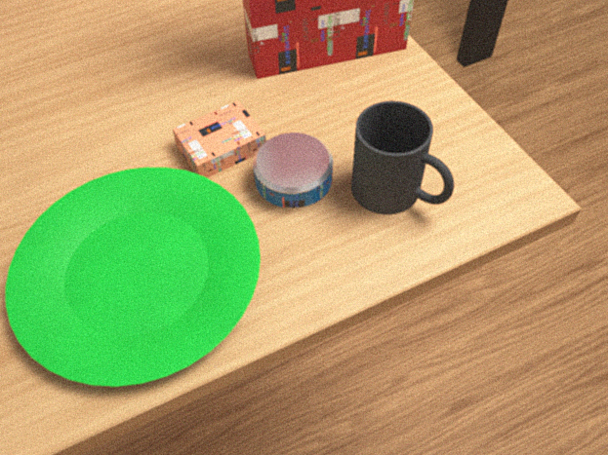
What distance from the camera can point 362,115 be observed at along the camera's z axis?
0.600 metres

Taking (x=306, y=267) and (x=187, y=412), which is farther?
(x=187, y=412)

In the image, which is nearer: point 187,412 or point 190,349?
point 190,349

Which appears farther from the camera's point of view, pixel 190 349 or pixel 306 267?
pixel 306 267

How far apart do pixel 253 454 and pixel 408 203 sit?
943mm

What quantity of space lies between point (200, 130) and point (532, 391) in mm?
1126

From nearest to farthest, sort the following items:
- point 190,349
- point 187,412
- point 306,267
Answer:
point 190,349
point 306,267
point 187,412

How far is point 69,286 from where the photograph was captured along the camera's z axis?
59.3 centimetres

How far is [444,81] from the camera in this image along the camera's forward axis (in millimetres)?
759

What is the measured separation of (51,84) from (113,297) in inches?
13.59

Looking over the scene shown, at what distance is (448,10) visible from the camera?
7.550 ft

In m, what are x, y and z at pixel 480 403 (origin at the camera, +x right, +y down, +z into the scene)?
(0.408, 0.409, 1.443)

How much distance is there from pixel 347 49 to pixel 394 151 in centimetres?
18.1

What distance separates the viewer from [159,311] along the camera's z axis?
0.576 m

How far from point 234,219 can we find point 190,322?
4.67 inches

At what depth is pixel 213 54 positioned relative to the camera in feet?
2.623

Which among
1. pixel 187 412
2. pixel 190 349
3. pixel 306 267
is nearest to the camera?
pixel 190 349

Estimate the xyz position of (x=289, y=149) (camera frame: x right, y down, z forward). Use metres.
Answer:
(-0.016, -0.083, 0.652)

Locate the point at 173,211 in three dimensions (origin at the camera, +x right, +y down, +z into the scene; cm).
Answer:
(-13.9, -1.7, 64.3)

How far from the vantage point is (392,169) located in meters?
0.584

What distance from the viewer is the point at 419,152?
0.574 metres

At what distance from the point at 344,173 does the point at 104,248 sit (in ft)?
0.882

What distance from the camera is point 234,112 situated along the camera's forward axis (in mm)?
697
